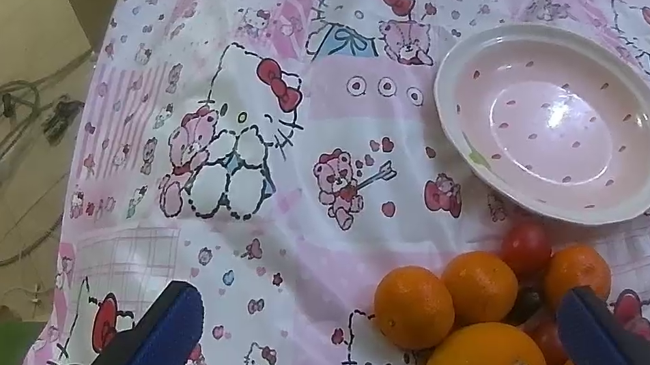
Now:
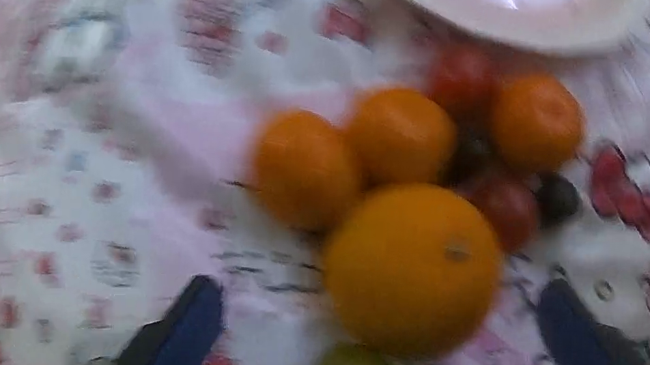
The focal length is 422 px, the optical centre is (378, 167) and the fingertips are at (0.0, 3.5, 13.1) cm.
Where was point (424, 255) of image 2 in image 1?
out of view
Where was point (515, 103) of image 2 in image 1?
[562, 266]
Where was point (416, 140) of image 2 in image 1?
[494, 292]
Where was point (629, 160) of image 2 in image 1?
[644, 303]
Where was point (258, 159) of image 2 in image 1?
[377, 296]
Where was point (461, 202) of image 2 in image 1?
[523, 336]
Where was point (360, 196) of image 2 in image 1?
[453, 330]
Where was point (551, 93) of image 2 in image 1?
[588, 258]
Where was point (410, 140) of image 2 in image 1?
[490, 292]
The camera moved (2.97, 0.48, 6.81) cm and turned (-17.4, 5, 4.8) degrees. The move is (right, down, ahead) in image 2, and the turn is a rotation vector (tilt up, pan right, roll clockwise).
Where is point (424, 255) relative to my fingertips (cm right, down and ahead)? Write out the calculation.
In image 1: out of view, so can't triangulate
Depth: about 12.4 cm
Right of the camera = (x - centre x) * depth / focal length = (424 - 378) * 12.4 / 422 = 1.4 cm
Down from the camera = (y - centre y) * depth / focal length = (255 - 167) * 12.4 / 422 = 2.6 cm
Offset = (right, down, depth) - fingertips = (1.4, 2.6, 12.4) - (0.0, 3.5, 13.1) = (1.4, -0.9, -0.7) cm
Between the fingers? maybe
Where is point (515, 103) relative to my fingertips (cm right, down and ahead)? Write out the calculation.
In image 1: (562, 266)
Lens distortion: too large to triangulate
Depth: about 16.2 cm
Right of the camera: about 5.5 cm
Down from the camera: about -2.6 cm
Offset = (right, down, depth) - fingertips = (5.5, -2.6, 16.2) - (0.0, 3.5, 13.1) = (5.5, -6.1, 3.1) cm
Between the fingers? no
